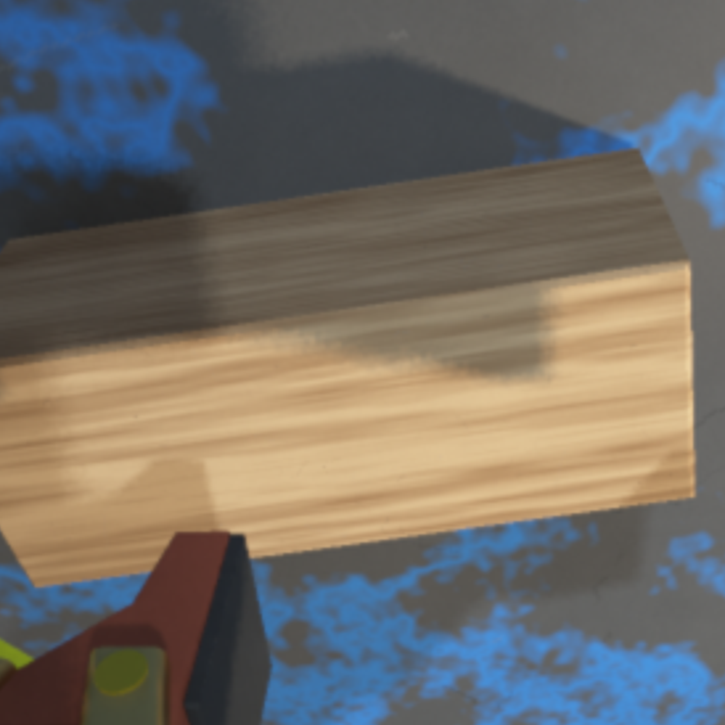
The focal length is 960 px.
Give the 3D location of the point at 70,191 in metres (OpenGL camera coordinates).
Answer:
(-0.049, 0.029, -0.175)

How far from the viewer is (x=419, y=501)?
0.154 metres

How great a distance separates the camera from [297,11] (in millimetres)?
155

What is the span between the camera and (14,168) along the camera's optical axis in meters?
0.174

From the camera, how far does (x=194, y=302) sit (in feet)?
0.481

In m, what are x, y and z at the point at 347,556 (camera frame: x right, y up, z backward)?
(-0.003, -0.044, -0.222)

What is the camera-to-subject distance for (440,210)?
6.14 inches

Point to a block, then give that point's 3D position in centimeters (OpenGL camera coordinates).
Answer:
(326, 369), at (-0.5, -0.1, -14.1)

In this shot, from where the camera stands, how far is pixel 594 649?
236mm

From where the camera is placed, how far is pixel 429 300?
0.438 feet

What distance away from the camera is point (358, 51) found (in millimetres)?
157
